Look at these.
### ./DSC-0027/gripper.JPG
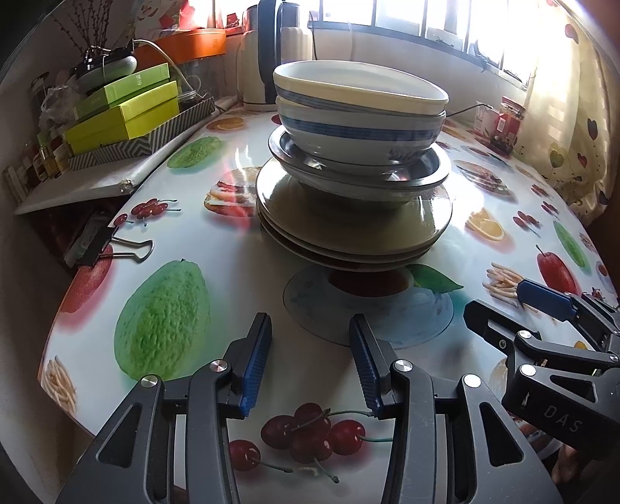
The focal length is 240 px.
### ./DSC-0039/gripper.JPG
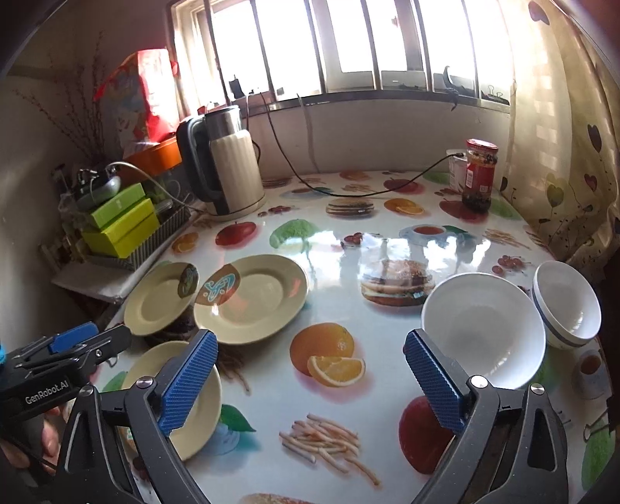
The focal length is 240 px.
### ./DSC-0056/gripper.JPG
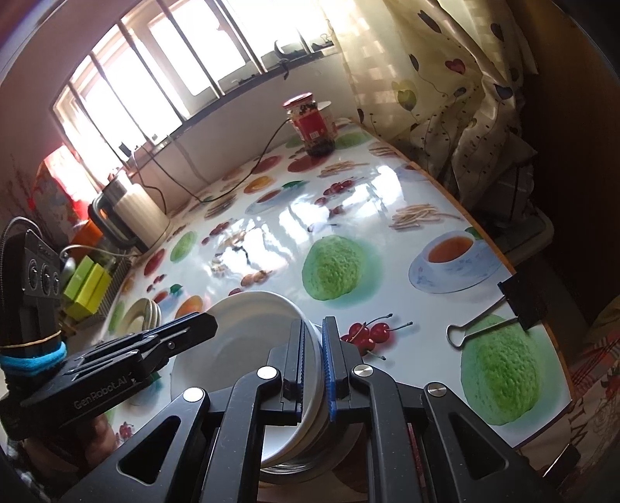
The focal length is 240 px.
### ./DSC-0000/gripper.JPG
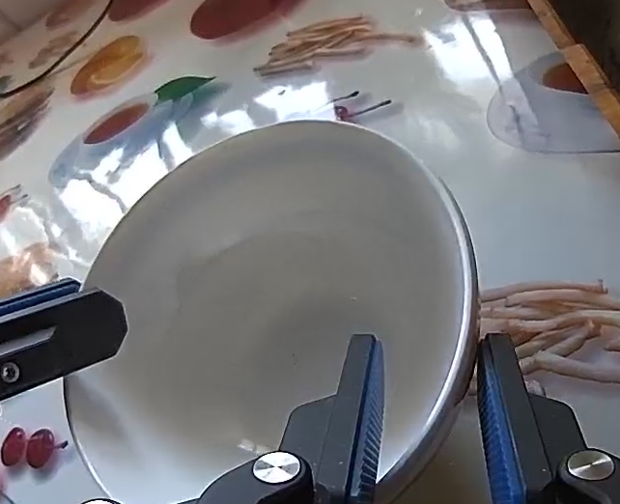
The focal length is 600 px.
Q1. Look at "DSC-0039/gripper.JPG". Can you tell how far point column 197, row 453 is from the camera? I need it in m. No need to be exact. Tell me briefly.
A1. Estimated at 0.15 m.

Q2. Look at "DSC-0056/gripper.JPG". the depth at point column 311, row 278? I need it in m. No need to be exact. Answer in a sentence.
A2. I'd say 0.26 m.

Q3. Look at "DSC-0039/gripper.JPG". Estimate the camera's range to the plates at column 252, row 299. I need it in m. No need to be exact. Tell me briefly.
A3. 0.29 m, roughly.

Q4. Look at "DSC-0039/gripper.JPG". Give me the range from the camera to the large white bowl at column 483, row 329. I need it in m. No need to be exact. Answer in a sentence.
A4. I'd say 0.16 m.

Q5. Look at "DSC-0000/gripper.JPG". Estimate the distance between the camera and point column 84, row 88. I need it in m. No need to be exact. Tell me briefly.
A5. About 0.41 m.

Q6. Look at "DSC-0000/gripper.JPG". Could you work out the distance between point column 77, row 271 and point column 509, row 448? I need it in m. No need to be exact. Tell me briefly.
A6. Just about 0.25 m.

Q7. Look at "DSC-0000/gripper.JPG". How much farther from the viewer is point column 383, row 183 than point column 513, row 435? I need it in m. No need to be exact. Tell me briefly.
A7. Roughly 0.06 m farther from the camera.

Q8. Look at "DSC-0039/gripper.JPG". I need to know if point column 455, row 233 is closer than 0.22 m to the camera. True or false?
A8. False.

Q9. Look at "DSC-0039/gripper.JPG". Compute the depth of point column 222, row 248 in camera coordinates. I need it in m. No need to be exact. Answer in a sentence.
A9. The camera is 0.41 m from point column 222, row 248.

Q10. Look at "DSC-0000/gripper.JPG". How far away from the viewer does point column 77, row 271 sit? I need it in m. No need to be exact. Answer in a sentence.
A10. It's 0.28 m away.

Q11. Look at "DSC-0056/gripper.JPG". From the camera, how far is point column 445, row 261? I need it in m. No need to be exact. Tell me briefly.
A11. About 0.20 m from the camera.

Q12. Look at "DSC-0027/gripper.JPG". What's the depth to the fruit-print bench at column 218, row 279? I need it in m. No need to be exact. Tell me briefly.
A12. Roughly 0.15 m.

